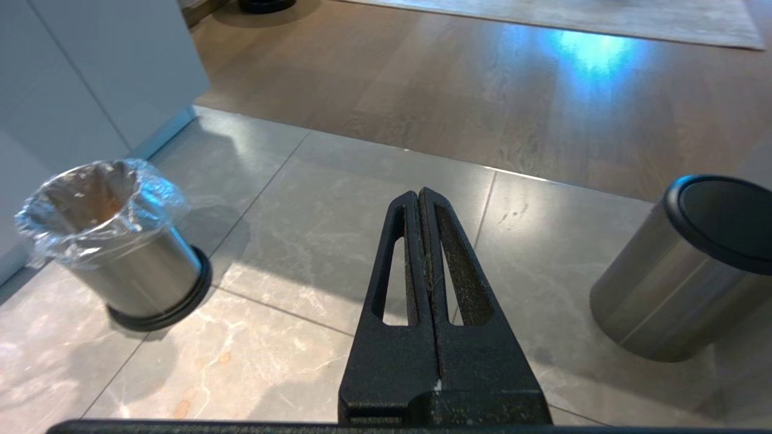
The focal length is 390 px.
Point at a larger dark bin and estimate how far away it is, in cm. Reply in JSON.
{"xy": [681, 272], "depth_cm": 59.1}
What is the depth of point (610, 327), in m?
0.750
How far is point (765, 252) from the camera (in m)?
0.539
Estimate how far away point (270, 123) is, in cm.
123.3
